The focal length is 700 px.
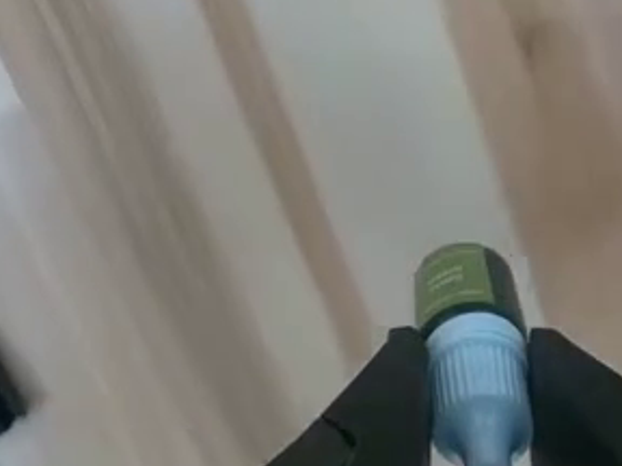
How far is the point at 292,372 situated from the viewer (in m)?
0.158

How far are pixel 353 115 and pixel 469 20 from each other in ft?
0.093

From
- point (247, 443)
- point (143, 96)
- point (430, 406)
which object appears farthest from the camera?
point (247, 443)

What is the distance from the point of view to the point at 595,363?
87mm

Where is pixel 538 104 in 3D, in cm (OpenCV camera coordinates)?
(4.3, -2.4, 12.8)

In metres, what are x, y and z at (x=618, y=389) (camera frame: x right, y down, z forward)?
(0.036, 0.018, 0.078)

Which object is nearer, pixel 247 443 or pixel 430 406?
pixel 430 406

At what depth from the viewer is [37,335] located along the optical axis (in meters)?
0.170

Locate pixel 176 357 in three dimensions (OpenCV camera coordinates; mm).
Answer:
(-30, 28, 163)

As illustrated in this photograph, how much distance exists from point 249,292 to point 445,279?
0.053m

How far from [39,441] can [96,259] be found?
53mm

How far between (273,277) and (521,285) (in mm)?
52

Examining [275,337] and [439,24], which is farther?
[275,337]

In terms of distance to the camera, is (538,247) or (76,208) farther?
(76,208)

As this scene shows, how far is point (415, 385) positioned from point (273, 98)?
7.4 cm

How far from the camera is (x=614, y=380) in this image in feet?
0.265

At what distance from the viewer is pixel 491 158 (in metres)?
0.133

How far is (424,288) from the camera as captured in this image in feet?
0.388

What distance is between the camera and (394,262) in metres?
0.144

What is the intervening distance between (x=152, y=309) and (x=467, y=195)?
74 millimetres

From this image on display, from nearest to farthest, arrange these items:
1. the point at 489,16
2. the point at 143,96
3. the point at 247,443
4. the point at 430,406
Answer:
the point at 430,406, the point at 489,16, the point at 143,96, the point at 247,443

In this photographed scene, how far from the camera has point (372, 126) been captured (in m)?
0.136

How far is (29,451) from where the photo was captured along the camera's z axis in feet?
0.596
